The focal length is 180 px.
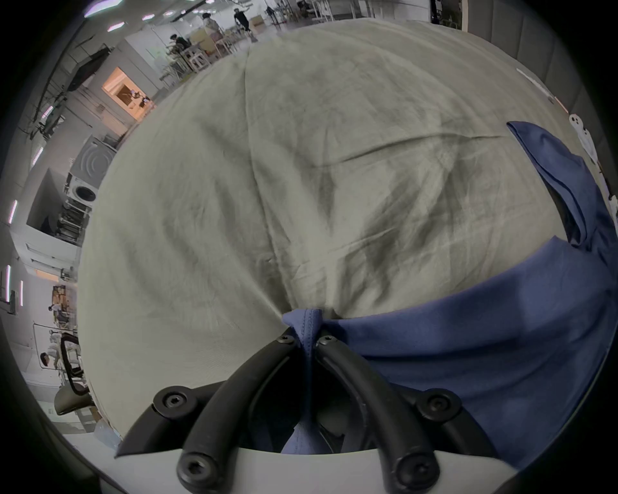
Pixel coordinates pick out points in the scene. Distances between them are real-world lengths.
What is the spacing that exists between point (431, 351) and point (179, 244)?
0.181 m

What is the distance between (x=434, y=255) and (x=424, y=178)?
0.148ft

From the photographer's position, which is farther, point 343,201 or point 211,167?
point 211,167

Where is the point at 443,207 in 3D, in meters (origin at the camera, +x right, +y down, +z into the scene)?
(0.077, -0.023, 0.086)

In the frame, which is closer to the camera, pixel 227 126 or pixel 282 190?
pixel 282 190

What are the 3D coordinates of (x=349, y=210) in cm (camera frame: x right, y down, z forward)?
(2.2, -2.1, 9.8)

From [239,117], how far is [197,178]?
78mm

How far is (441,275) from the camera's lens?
0.284 ft

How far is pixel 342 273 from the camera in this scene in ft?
0.309

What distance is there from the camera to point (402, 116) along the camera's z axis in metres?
0.102

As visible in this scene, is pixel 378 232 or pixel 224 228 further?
pixel 224 228

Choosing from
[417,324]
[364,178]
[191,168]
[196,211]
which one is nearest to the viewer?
[417,324]

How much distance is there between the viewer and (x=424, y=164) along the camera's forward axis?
0.298 feet

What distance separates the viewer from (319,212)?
10.3cm

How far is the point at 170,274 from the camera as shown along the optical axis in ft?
0.387

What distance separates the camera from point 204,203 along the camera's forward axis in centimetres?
12.2

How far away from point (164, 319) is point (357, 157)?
189mm

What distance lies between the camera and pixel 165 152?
0.181 m

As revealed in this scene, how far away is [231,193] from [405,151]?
120 mm

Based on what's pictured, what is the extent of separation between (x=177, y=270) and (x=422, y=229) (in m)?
0.169

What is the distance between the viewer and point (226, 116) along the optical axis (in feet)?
0.514

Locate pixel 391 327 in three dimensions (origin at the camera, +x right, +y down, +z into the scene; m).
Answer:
(0.041, 0.040, 0.080)

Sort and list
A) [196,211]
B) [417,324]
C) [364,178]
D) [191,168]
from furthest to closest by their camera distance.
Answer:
[191,168], [196,211], [364,178], [417,324]
